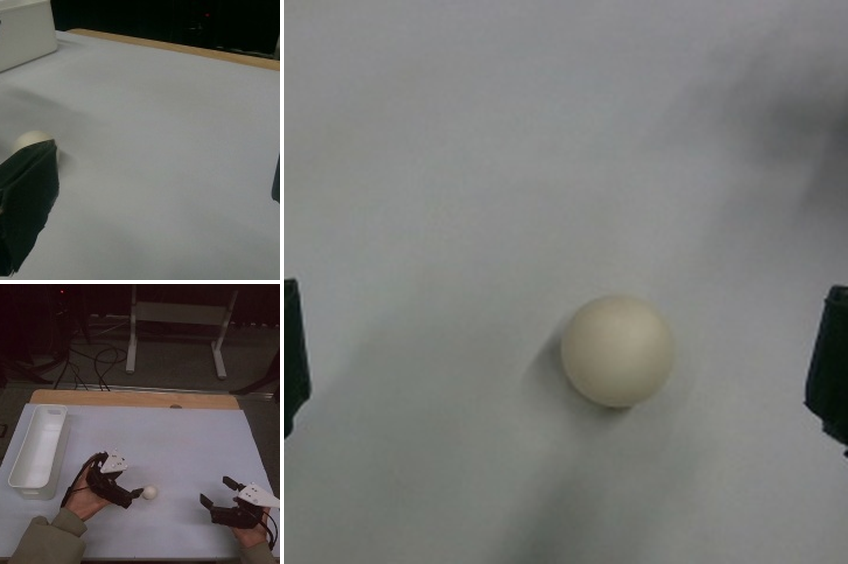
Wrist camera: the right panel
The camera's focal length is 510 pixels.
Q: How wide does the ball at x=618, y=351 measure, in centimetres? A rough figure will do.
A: Approximately 4 centimetres.
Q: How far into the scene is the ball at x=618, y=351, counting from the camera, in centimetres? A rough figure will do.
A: Approximately 17 centimetres.
